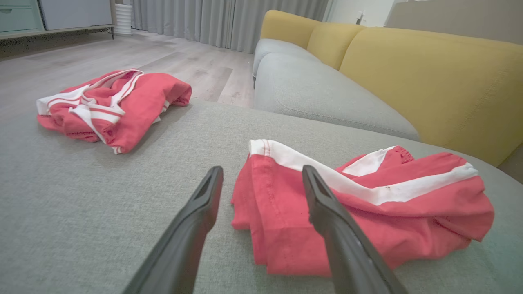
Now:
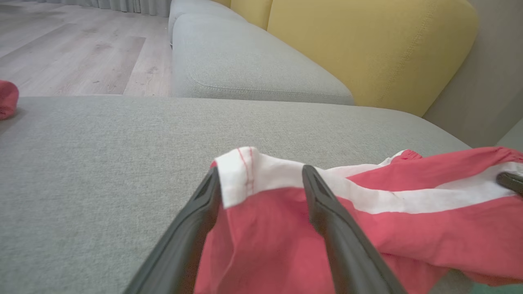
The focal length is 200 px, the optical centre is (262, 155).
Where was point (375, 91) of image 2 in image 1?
[444, 134]
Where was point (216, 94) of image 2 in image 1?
[296, 115]
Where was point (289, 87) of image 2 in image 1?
[358, 119]
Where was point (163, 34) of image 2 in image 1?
[246, 67]
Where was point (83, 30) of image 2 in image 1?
[188, 58]
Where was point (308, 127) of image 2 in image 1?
[375, 146]
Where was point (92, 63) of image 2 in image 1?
[193, 84]
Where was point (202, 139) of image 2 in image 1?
[298, 137]
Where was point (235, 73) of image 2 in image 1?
[314, 102]
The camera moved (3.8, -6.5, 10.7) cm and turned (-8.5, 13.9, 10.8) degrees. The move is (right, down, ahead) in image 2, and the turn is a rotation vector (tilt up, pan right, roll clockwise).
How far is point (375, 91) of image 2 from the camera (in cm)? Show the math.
In image 1: (444, 134)
Lens distortion: too large to triangulate
Depth by eye ≈ 66.4 cm
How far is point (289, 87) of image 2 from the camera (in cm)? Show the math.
In image 1: (358, 119)
Lens distortion: small
Without the rotation = (358, 119) rotated by (8.5, -13.9, -10.8) degrees = (296, 79)
Shift in y = 79 − 87 = -8 px, too small to triangulate
Depth by eye ≈ 56.0 cm
